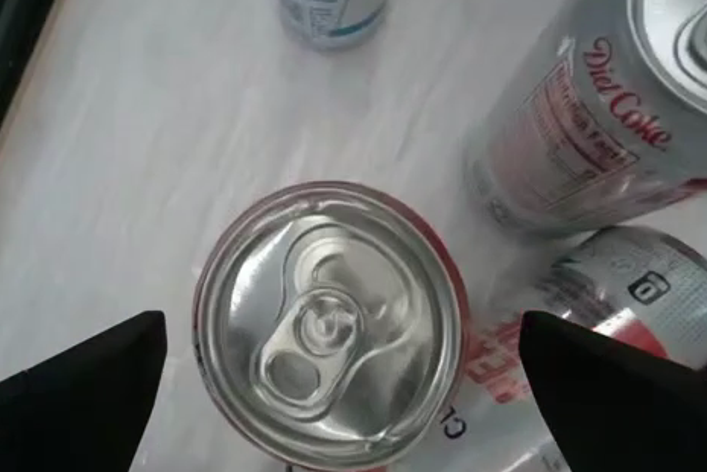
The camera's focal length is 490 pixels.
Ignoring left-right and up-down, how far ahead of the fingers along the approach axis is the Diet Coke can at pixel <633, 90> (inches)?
0.5 inches
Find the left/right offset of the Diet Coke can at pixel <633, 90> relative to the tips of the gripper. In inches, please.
right 2.5 inches
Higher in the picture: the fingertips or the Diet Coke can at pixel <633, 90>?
the Diet Coke can at pixel <633, 90>
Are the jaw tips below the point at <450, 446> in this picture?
no
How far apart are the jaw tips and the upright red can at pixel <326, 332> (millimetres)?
10 millimetres
